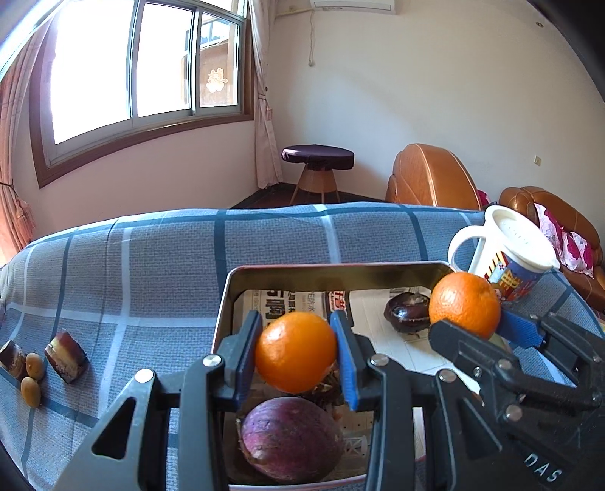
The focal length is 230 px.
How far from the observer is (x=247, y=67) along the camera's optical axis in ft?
4.939

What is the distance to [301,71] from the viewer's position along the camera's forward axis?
5.676 feet

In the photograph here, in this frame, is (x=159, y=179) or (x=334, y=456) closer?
(x=334, y=456)

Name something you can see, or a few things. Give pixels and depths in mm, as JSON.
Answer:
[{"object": "blue checked cloth", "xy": [151, 279], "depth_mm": 192}, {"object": "purple fruit", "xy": [291, 440], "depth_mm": 75}, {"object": "metal tray", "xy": [333, 269], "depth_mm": 183}, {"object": "dark round fruit", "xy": [406, 313], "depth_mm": 166}]

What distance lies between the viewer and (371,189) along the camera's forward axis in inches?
88.01

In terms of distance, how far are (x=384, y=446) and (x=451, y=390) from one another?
0.033 meters

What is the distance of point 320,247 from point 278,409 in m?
0.153

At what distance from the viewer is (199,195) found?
153.4cm

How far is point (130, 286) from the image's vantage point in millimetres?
186

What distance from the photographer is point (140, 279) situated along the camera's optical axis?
7.47 inches

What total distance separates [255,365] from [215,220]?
161 mm

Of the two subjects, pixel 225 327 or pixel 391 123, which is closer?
pixel 225 327

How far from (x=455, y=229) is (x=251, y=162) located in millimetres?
2119

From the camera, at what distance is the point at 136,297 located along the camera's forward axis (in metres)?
0.185

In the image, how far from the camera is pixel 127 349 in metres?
0.149

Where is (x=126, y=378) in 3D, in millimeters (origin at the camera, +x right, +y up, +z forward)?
(-134, -95, 128)

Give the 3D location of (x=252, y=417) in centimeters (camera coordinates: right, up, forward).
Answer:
(-2.1, -7.5, 8.9)

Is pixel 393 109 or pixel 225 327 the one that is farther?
pixel 393 109
